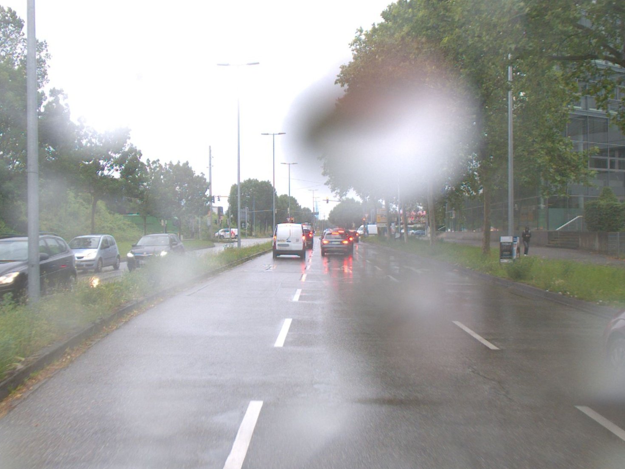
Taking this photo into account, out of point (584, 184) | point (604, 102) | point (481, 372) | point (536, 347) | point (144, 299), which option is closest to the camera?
point (481, 372)

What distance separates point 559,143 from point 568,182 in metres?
1.58

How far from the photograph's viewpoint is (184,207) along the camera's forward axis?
7583cm

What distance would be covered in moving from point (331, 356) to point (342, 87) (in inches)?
1551

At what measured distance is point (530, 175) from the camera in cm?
2772

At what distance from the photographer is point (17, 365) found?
22.3ft

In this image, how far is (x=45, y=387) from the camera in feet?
22.4

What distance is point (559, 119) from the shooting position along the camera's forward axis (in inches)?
1138

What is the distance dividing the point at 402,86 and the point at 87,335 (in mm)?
22353

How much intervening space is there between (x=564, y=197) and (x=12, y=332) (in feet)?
79.4

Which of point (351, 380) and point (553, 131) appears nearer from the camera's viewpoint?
point (351, 380)

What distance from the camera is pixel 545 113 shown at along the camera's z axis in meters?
32.2

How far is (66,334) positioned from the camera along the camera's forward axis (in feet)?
29.5

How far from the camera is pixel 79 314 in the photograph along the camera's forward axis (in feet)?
32.2

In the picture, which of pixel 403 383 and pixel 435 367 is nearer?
pixel 403 383

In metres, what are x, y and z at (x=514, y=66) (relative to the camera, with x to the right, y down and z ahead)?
(4.77, -3.78, 16.38)

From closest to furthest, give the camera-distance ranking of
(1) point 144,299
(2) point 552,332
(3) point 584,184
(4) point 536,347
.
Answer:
(4) point 536,347 → (2) point 552,332 → (1) point 144,299 → (3) point 584,184

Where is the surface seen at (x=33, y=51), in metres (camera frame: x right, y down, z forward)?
(-4.21, -2.63, 10.15)

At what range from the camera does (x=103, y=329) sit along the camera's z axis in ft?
33.8

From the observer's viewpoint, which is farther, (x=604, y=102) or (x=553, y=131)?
(x=553, y=131)

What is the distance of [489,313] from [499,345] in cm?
389

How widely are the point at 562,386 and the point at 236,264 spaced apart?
2229cm

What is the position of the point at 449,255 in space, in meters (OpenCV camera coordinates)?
(6.77, 1.00, 34.22)
